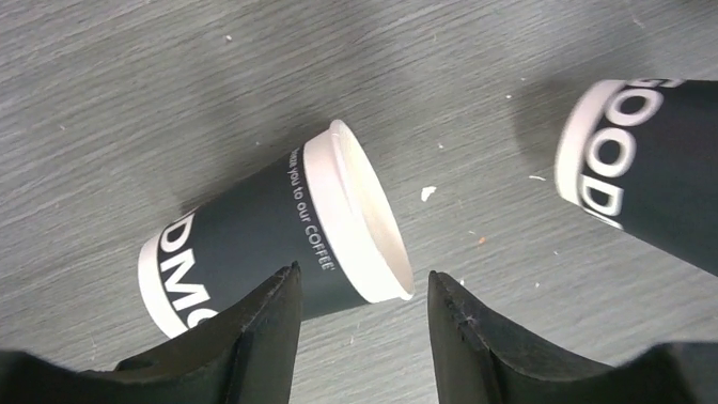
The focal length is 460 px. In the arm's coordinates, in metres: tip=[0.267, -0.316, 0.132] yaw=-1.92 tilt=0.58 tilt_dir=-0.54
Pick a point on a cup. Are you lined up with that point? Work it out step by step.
Cup: at (306, 214)
Going straight down, the gripper lands at: (354, 249)
Gap right in the picture ≈ -0.017 m
Gap up in the picture ≈ 0.012 m
Picture right, in the arm's axes = (cos(yaw), sin(yaw)) = (cos(-1.92), sin(-1.92)) = (-0.342, -0.940)
Picture up, in the arm's axes = (-sin(yaw), cos(yaw)) = (0.940, -0.342)
Move = gap right × picture right + gap up × picture up = -0.017 × (-0.342, -0.940) + 0.012 × (0.940, -0.342) = (0.017, 0.012) m
New position = tip + move = (0.267, -0.316) + (0.017, 0.012) = (0.284, -0.304) m
Distance to move = √(0.017² + 0.012²) = 0.021 m
Lined up (within 0.02 m)? 0.021 ≥ 0.02, so no
